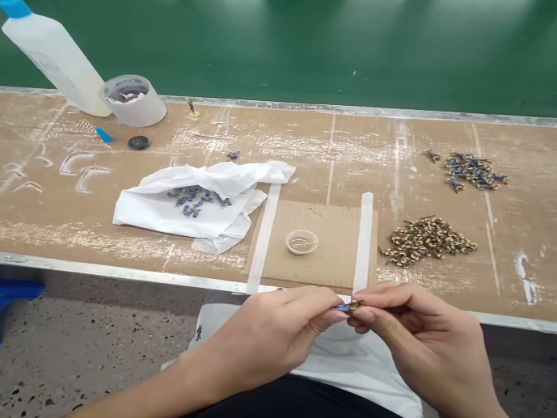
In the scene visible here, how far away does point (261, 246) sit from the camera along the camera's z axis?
1.092 ft

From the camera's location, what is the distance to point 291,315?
0.17 metres

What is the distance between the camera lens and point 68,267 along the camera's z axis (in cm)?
31.5

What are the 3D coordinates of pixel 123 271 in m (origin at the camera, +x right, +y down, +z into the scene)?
(-0.204, 0.109, 0.312)

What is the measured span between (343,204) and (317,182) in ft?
0.19

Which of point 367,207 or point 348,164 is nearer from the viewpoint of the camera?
point 367,207

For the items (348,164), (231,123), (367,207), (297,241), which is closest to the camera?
(297,241)

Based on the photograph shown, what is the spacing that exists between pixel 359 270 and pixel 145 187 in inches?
12.55

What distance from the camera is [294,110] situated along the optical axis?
0.48 m

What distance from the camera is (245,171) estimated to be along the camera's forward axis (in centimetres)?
34.5

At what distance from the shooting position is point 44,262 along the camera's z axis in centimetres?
31.9

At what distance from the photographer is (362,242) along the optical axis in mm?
342

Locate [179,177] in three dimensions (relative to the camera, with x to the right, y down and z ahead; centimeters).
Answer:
(-12.7, -5.2, 32.7)

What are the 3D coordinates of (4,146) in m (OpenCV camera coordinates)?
(-0.465, -0.141, 0.420)

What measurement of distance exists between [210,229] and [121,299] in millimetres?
942

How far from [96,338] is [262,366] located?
113.5 centimetres

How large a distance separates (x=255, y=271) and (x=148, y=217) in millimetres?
176

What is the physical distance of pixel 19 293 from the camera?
962mm

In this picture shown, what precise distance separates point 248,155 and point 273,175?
8.4 cm

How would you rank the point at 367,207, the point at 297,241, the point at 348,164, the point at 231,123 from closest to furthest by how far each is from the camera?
the point at 297,241
the point at 367,207
the point at 348,164
the point at 231,123

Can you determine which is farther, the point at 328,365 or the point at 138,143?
the point at 138,143

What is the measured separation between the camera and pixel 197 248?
33.2cm
